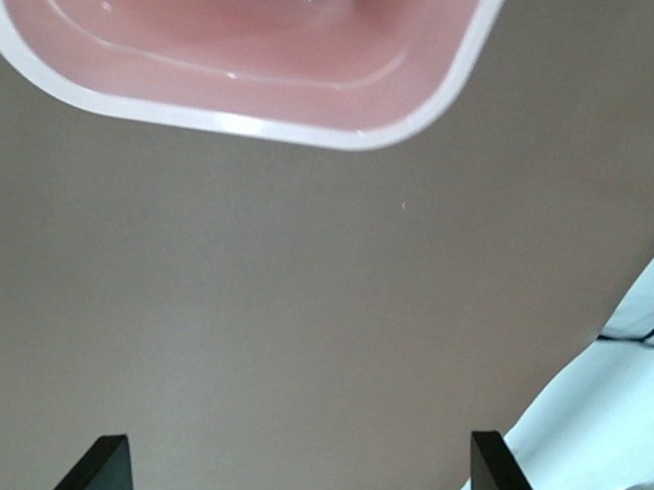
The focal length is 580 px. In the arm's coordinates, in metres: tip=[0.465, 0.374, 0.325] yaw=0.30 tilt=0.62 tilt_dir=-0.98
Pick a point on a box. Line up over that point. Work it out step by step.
Box: pixel (232, 121)
Where the gripper would land: (243, 129)
Gap right in the image ≈ -0.005 m
Gap up in the image ≈ 0.006 m
Image right, in the arm's axes = (cos(yaw), sin(yaw)) = (cos(0.30), sin(0.30)) = (0.955, 0.296)
Image up, in the arm's axes = (-sin(yaw), cos(yaw)) = (-0.296, 0.955)
Move = gap right * image right + gap up * image up = -0.005 * (0.955, 0.296) + 0.006 * (-0.296, 0.955) = (-0.007, 0.004) m
Goal = tip + move = (0.465, 0.374) + (-0.007, 0.004) = (0.458, 0.378) m
Distance to move = sqrt((-0.007)^2 + 0.004^2) = 0.008 m
Already lined up (within 0.02 m)? 0.008 < 0.02, so yes
